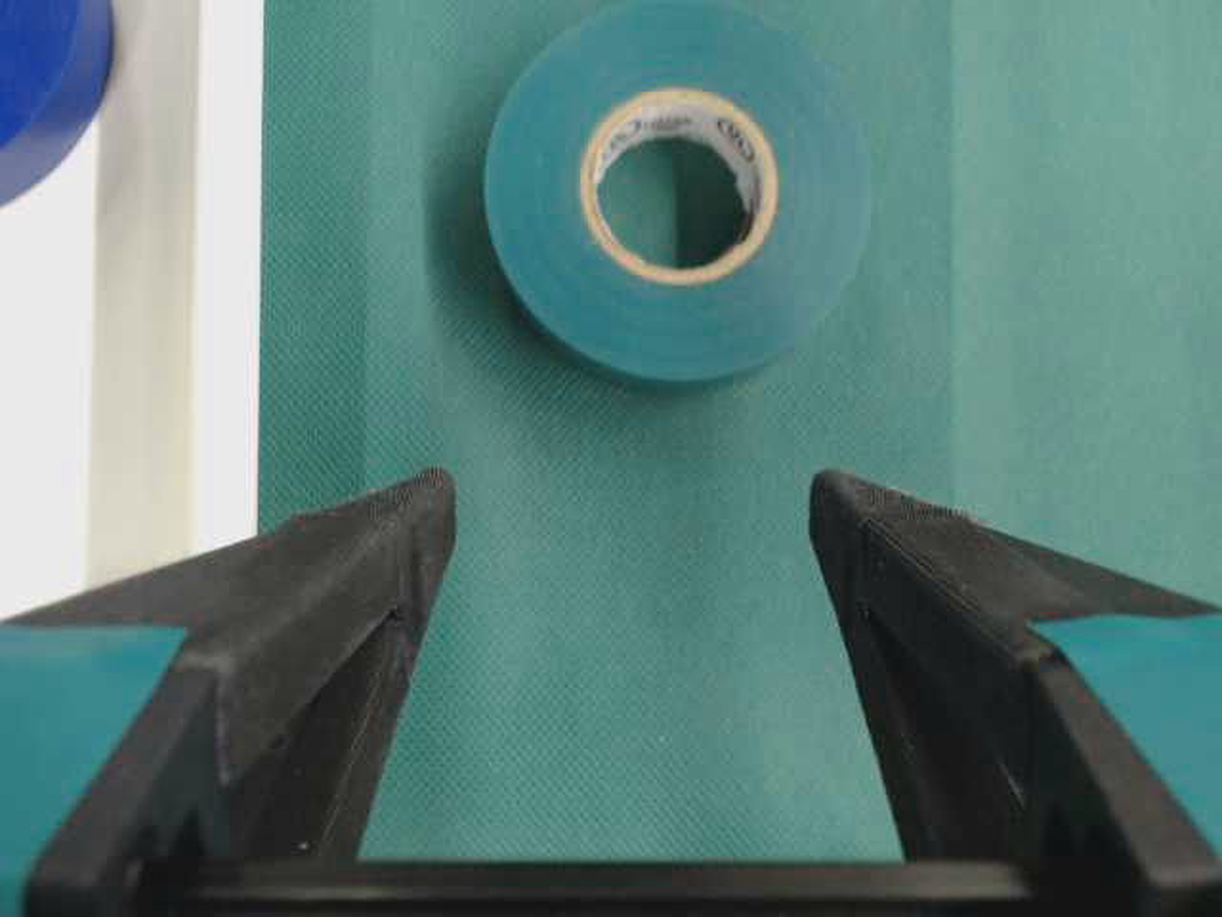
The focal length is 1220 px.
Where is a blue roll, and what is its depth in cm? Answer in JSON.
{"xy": [697, 71], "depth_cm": 22.7}
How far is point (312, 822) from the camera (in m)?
0.12
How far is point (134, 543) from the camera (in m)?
0.23
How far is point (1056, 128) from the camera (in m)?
0.25
